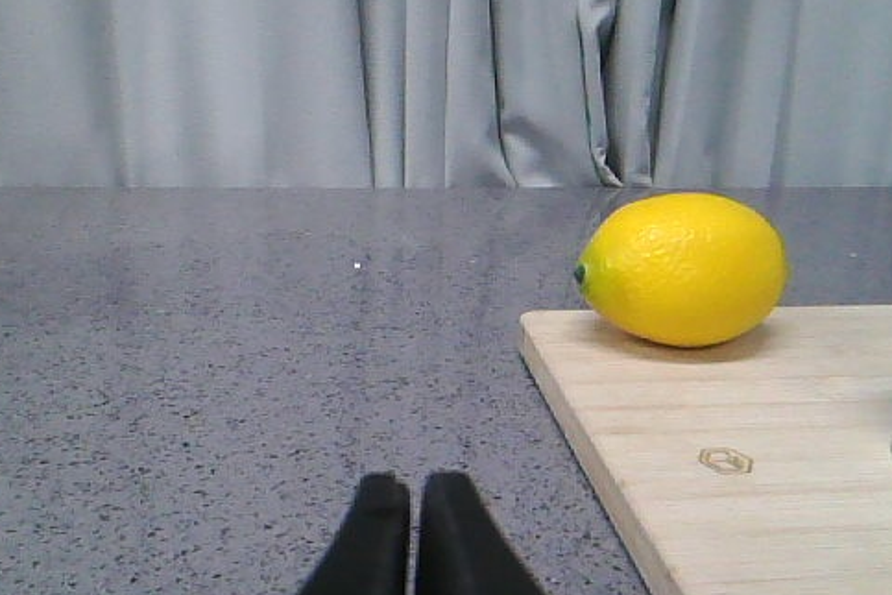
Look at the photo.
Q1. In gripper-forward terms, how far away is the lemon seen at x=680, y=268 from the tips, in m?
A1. 0.234

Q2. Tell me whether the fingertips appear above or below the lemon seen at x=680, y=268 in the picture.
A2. below

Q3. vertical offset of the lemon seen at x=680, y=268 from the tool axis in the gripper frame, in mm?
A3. down: 49

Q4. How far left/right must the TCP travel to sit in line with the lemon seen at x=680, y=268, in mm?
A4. right: 106

